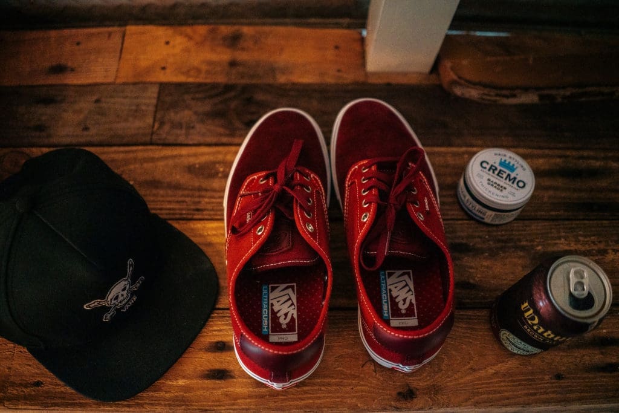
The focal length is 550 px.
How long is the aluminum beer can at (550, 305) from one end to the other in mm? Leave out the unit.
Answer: 111
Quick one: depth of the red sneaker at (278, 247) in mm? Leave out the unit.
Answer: 549
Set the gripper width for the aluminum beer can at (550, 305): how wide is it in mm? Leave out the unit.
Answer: 69
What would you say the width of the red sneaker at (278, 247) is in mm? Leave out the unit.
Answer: 102
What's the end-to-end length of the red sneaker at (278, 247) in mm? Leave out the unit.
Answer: 281
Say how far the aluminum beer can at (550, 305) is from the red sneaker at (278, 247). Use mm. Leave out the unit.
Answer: 255
